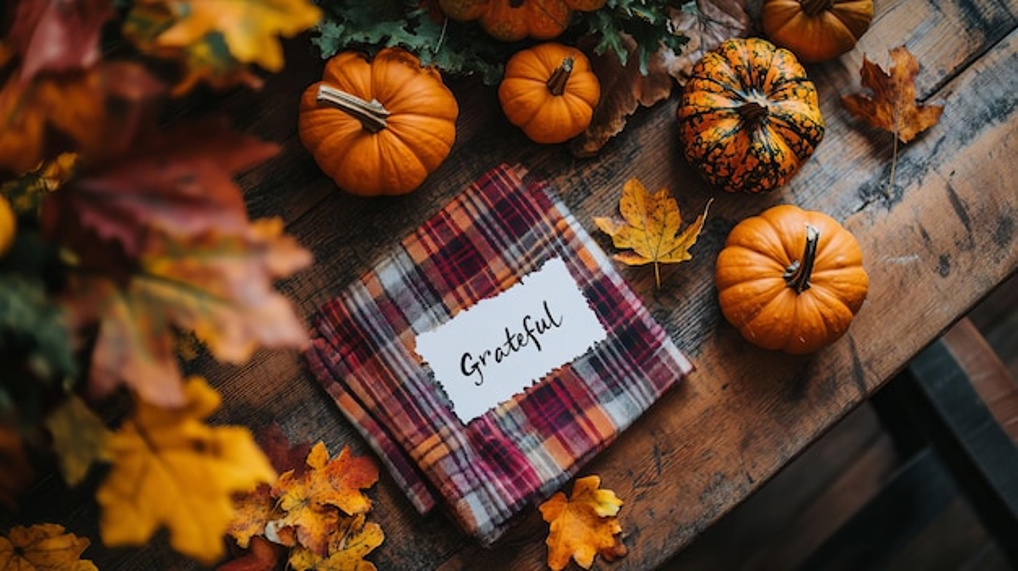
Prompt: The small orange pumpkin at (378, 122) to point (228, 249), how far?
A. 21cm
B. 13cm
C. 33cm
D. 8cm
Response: A.

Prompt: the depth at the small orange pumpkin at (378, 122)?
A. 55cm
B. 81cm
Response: B.

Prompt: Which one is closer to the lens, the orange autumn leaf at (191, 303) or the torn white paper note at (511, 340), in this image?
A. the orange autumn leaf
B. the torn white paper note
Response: A.

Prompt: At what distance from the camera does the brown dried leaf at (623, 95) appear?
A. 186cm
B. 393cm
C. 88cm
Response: C.

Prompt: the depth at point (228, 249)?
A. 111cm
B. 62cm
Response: B.

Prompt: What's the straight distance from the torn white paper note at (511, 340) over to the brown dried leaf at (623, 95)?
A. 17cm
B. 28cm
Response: A.

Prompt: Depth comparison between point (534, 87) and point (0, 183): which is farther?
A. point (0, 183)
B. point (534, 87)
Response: B.

